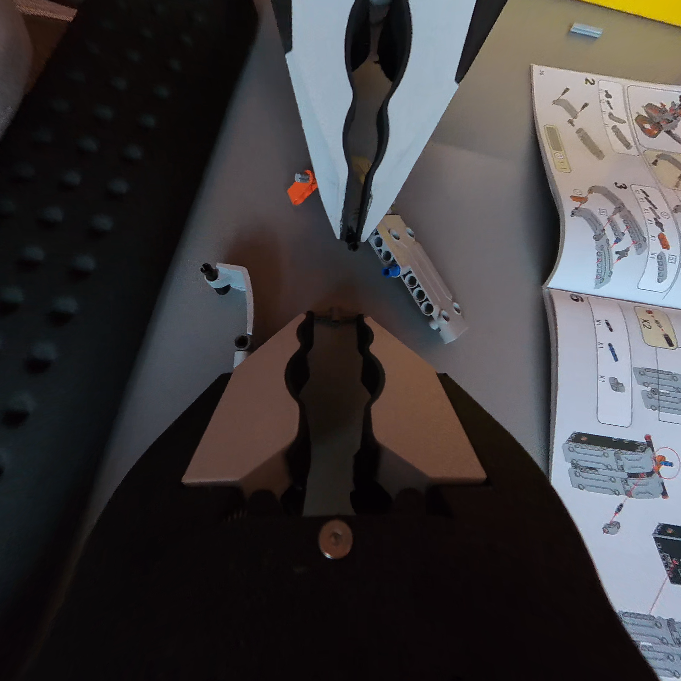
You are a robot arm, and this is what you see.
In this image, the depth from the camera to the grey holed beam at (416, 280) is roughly 14.3 centimeters.
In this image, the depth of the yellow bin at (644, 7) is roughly 22.3 centimeters.
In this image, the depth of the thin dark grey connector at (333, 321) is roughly 15.4 centimeters.
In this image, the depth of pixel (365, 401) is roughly 14.7 centimeters.
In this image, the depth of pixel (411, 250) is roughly 15.0 centimeters.
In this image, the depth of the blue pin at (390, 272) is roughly 13.4 centimeters.
